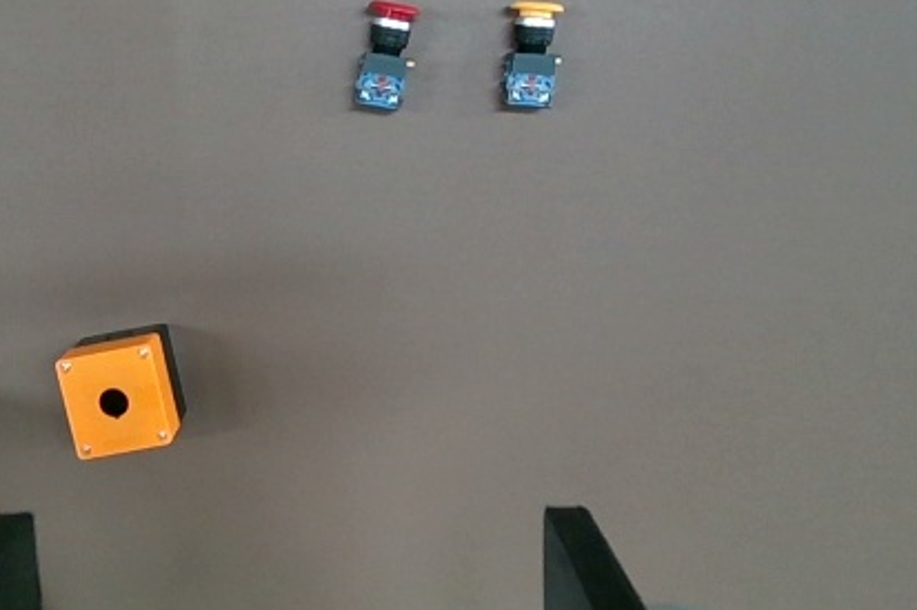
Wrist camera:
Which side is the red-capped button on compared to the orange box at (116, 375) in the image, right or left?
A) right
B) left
A
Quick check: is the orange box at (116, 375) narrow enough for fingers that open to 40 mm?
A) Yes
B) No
B
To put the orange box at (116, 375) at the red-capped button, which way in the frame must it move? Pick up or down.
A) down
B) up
B
